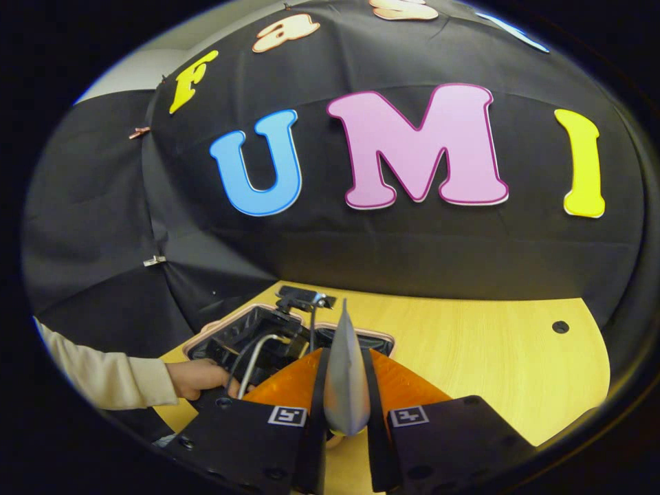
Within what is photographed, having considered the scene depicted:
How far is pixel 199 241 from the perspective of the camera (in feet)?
2.46

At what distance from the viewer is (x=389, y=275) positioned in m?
0.58

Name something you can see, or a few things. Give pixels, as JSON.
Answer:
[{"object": "black booth wall", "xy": [108, 206]}, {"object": "pale sleeve", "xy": [108, 375]}]

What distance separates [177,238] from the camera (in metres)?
0.72

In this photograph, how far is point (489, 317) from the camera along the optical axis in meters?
0.43

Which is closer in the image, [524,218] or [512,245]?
[524,218]

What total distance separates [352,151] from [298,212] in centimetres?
23.5

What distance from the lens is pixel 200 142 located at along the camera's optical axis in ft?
1.93

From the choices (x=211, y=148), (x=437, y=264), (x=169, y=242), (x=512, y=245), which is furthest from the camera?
(x=169, y=242)

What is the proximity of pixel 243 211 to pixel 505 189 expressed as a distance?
696mm

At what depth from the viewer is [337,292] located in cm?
72.7

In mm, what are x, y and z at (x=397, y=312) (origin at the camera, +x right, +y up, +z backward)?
(185, -202, -563)

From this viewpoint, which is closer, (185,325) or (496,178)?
(496,178)

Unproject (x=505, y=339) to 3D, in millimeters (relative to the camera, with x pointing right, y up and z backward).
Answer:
(395, -234, -341)

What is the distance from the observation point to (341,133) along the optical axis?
1.390 ft

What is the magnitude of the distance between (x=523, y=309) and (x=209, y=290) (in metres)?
1.08

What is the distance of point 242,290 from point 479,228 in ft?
2.72

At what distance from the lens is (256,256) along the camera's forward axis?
2.537ft
